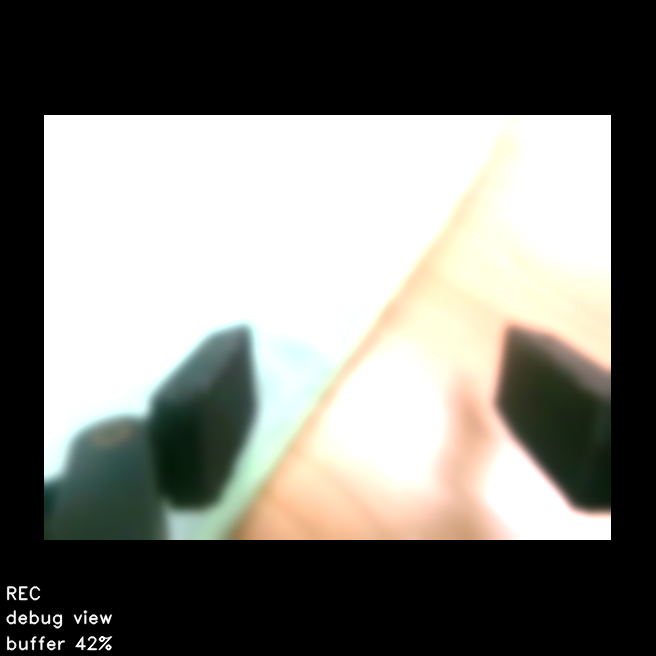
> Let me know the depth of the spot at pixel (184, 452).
~0.067 metres
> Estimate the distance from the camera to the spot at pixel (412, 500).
~0.107 metres
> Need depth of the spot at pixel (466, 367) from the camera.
~0.122 metres
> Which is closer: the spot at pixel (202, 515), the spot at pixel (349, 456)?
The spot at pixel (202, 515)
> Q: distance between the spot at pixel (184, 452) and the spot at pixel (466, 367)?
~0.089 metres
